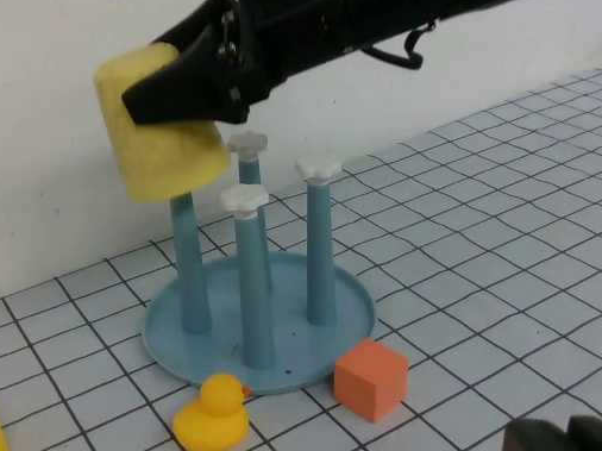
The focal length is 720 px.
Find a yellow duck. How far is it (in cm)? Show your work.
Location: (211, 425)
Edge pixels: (189, 450), (245, 386)
Size in the image = sqrt((245 - 189)^2 + (450 - 386)^2) = 85 px
Actual size ≈ 5.4 cm
Distance from the camera = focal length * actual size / size in the image = 720 * 5.4 / 85 = 45.7 cm
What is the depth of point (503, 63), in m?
0.977
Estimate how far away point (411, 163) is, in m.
0.855
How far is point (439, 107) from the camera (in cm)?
93.1
